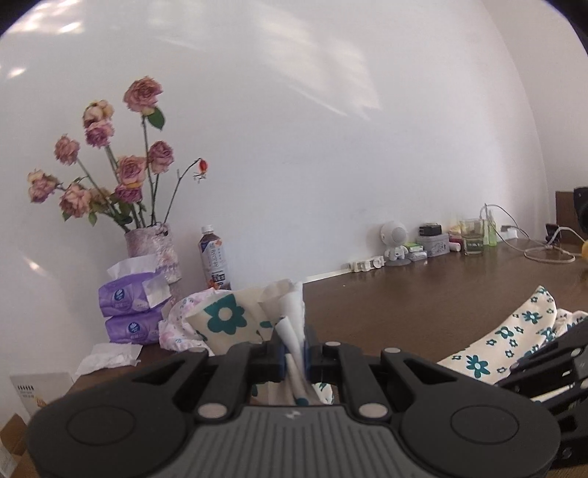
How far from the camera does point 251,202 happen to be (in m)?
0.74

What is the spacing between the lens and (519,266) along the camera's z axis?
0.53m

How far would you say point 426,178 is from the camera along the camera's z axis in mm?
848

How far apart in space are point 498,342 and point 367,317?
24.9 centimetres

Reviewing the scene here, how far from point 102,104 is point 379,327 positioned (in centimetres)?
72.6

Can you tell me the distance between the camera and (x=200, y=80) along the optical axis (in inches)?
25.43

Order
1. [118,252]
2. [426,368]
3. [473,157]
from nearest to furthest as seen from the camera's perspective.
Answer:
[426,368], [118,252], [473,157]

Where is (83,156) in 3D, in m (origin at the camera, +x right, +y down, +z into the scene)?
(-0.635, -0.331, 0.594)

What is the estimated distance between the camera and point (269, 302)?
0.17 metres

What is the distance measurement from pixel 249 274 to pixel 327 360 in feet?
2.21

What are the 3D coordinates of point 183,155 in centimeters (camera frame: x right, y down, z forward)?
(-30.7, -30.9, 67.6)

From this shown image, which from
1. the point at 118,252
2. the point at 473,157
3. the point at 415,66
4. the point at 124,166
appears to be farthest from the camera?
the point at 473,157

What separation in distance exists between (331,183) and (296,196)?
0.377 feet

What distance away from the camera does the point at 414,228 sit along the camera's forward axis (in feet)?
2.83

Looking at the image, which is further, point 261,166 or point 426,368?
point 261,166

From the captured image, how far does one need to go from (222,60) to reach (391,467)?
0.94m

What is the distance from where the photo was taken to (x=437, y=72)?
80.5 centimetres

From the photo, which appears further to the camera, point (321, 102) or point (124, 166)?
point (321, 102)

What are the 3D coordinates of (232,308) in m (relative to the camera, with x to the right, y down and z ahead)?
(-0.039, 0.026, 0.168)

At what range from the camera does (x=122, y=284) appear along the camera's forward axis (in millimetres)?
466

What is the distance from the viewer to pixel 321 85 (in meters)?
0.73

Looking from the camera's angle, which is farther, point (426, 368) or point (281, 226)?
point (281, 226)

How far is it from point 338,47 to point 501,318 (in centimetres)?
94.1
